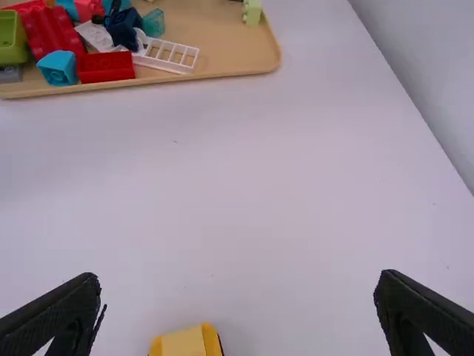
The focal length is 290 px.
**Question:** Splitting the image down the middle and listing items per half, on which half's list, right or left, does the green block at pixel x=13, y=51 not appear?
**Answer:** Right

**Question:** To push the red block at pixel x=112, y=66 toward the green block at pixel x=13, y=51, which side of the red block at pixel x=112, y=66 does my hand go on, right or left, from the camera's view?
**Answer:** Right

